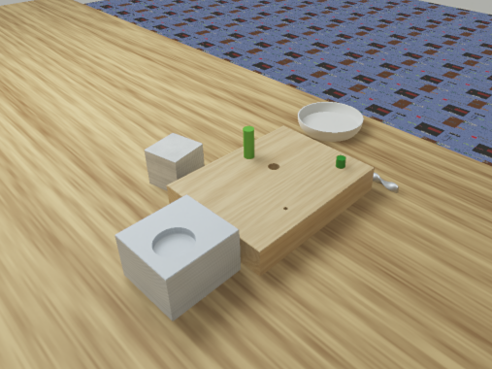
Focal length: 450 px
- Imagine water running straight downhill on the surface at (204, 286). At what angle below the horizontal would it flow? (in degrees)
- Approx. 90 degrees
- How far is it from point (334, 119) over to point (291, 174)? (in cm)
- Approx. 17.0 centimeters
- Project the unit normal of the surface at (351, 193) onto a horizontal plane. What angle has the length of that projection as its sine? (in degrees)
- Approx. 90 degrees
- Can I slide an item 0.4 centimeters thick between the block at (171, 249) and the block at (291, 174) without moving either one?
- Yes
